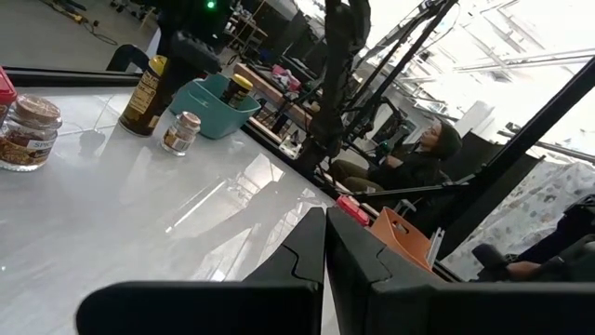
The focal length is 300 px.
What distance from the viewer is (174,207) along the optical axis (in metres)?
0.360

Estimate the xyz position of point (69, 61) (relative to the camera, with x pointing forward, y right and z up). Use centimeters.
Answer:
(234.8, -181.3, 85.7)

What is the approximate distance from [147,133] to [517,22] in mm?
4339

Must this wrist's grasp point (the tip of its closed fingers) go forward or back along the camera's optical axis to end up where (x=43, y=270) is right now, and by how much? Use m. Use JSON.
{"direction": "forward", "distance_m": 0.105}

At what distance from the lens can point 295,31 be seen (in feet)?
12.689

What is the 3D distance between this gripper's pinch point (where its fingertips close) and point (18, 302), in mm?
217

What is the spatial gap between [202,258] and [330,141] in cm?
47.7

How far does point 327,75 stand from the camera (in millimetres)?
624

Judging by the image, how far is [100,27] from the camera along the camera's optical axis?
3483mm

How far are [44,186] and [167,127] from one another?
0.845ft

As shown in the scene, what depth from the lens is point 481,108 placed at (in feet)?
12.774

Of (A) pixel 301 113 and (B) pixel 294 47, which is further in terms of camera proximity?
(B) pixel 294 47

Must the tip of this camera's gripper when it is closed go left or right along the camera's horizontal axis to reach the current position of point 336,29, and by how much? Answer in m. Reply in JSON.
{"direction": "right", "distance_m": 0.056}

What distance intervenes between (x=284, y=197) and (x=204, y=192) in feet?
0.643

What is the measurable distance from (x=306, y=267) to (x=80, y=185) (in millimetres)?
321

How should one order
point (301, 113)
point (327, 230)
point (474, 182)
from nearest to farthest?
point (327, 230)
point (474, 182)
point (301, 113)

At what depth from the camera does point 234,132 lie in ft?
2.226

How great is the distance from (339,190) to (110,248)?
23.39 inches

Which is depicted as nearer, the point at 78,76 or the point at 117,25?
the point at 78,76

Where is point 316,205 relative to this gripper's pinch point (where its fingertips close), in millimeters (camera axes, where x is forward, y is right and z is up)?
(552, 27, -56)

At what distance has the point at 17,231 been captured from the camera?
0.225 m

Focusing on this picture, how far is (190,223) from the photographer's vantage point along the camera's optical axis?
35.3cm

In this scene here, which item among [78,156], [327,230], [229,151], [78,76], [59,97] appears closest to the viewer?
[327,230]

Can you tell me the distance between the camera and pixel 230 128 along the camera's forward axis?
0.598 m

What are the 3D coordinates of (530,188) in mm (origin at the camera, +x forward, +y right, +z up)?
(2530, 1961, -151)

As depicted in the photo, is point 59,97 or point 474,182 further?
point 474,182

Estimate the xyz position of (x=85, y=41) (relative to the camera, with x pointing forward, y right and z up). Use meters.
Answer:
(2.899, -2.076, 1.257)
